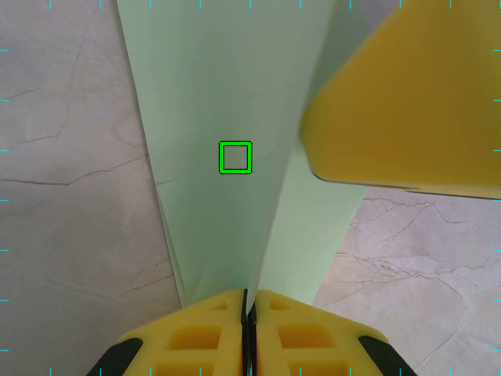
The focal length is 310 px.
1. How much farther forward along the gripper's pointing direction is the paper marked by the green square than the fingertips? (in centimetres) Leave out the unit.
2.5
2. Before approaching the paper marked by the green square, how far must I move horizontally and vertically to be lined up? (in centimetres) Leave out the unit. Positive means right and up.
-0.4, 3.8
